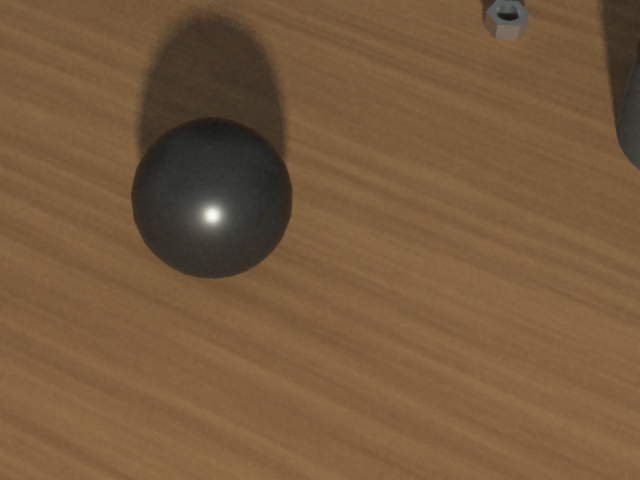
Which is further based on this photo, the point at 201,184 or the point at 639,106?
the point at 639,106

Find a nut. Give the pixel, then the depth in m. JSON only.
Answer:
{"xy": [503, 14], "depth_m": 0.601}

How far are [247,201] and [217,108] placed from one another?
0.338 ft

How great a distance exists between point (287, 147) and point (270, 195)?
0.257 feet

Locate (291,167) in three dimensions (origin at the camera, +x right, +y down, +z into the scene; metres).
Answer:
(-0.011, -0.028, 0.544)

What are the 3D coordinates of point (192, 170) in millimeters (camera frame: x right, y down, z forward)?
(-43, -23, 468)

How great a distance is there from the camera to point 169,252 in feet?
1.569

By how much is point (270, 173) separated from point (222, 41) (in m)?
0.129

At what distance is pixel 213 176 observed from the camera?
0.467 metres

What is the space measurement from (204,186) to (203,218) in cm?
1.1

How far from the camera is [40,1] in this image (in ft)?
1.970

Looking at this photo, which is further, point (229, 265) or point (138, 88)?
point (138, 88)

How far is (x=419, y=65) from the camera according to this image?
583mm

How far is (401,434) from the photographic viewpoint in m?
0.468

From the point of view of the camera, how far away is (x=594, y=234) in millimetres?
527

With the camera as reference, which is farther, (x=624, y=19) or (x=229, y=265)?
(x=624, y=19)

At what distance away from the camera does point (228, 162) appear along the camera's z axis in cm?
46.9

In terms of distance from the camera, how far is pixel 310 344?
49.0 cm
